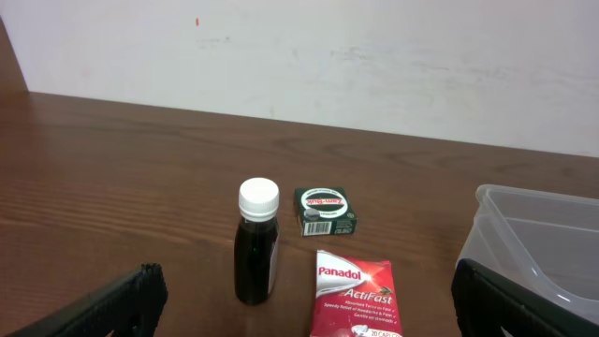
1. How far sideways must you move the gripper to be aligned with the container at column 533, row 238?
241 millimetres right
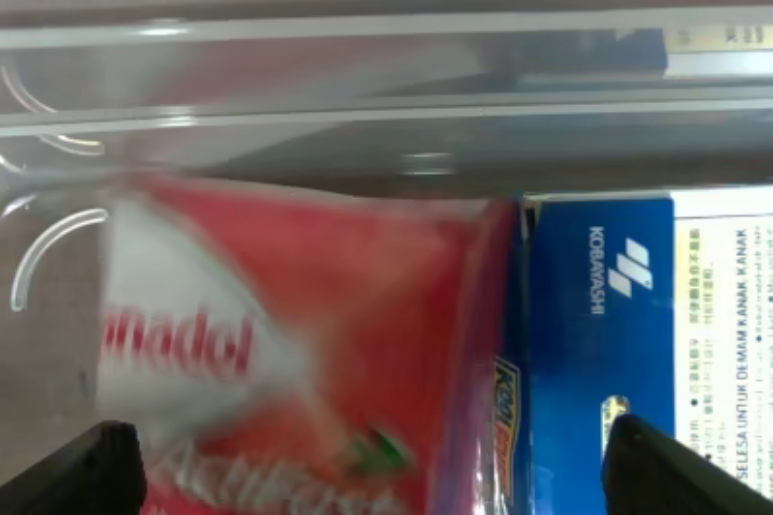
2. How far sideways must you move the gripper to be aligned with the packet?
8 millimetres left
